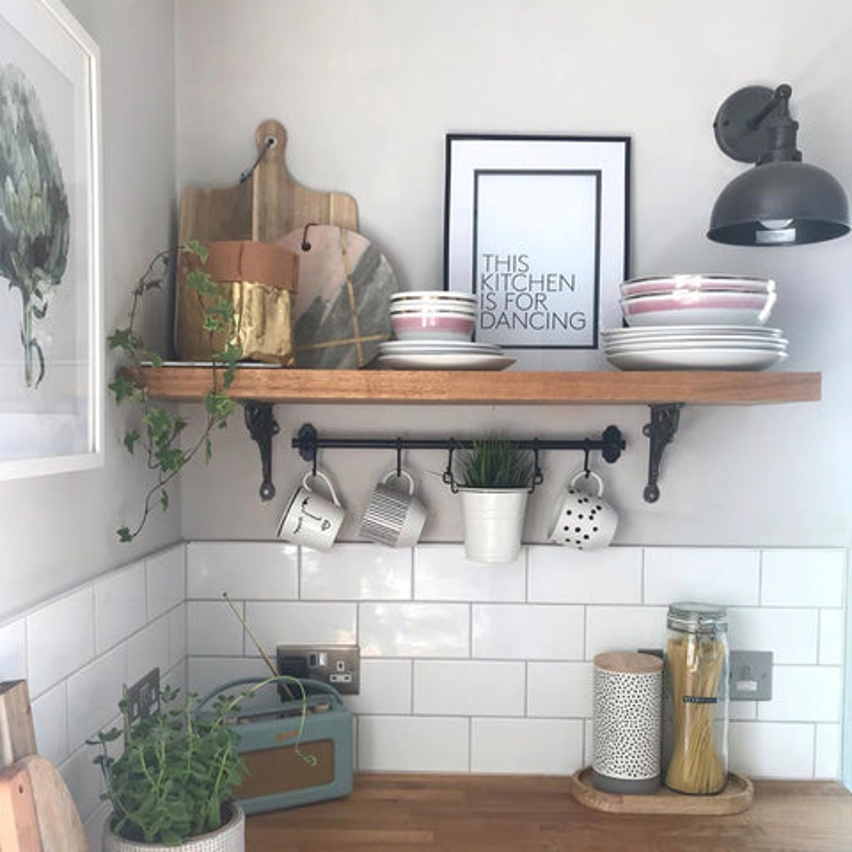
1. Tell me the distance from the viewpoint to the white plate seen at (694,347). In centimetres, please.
194.3 cm.
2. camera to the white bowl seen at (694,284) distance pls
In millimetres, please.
1964 mm.
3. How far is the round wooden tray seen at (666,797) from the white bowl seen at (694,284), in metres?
0.791 m.
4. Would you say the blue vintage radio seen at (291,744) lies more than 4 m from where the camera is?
No.
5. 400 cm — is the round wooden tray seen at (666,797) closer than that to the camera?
Yes.
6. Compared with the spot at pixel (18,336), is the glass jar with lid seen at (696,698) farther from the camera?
Yes.
